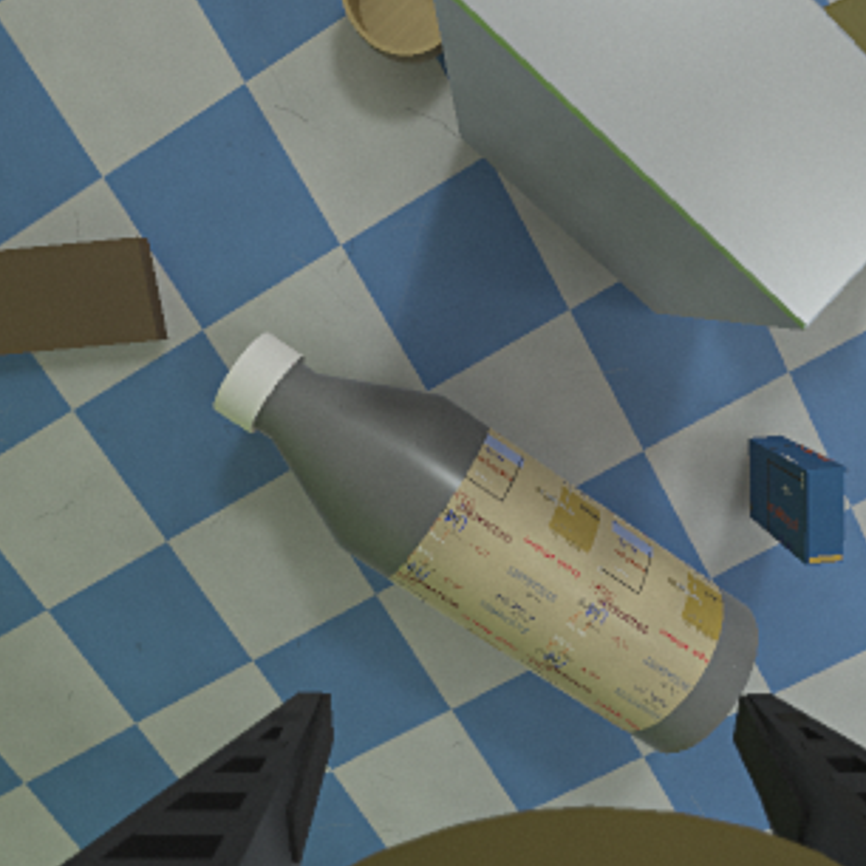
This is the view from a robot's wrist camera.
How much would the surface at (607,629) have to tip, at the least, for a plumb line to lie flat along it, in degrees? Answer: 81
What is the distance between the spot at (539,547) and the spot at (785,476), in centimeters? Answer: 8.6
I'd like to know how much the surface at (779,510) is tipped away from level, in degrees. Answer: 90
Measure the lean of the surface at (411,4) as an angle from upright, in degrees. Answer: 90
